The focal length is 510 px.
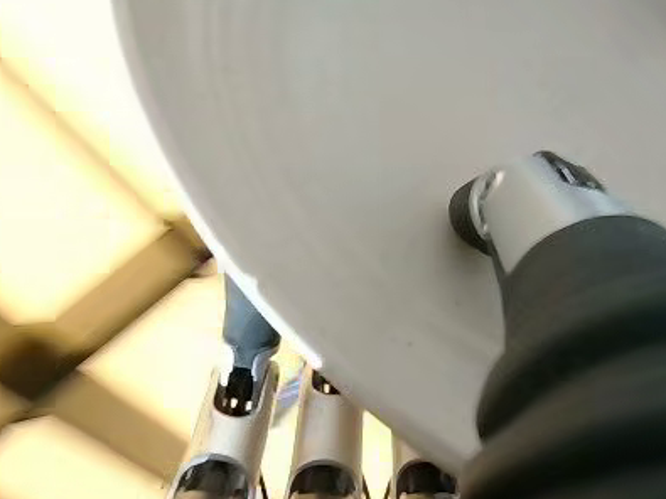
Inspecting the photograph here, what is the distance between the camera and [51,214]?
1.242ft

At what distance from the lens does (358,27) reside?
131mm

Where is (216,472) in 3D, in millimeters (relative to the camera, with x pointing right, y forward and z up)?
(-20, 91, -39)

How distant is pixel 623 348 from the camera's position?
0.157 feet

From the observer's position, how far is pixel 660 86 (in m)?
0.146

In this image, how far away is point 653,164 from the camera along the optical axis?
0.457ft

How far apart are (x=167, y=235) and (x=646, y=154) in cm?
35.3

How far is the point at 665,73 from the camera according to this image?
0.147 metres

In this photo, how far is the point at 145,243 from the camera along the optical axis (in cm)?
41.2

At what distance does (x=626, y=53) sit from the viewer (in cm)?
14.8

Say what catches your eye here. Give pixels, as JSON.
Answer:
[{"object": "plate", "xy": [516, 46]}]

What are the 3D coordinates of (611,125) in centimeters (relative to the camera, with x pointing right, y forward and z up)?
(8.0, 14.1, 3.5)
